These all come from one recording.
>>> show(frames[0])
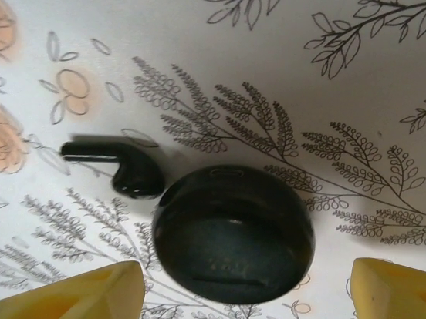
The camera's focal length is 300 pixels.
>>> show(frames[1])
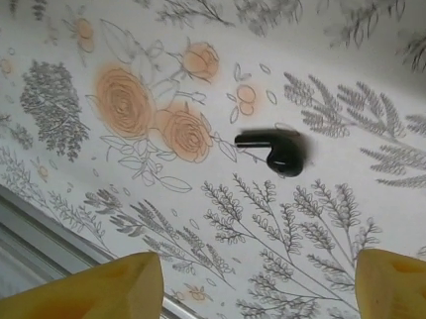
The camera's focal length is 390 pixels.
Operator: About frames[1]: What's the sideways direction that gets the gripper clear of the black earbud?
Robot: Left.
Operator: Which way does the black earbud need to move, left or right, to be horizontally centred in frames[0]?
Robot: Right.
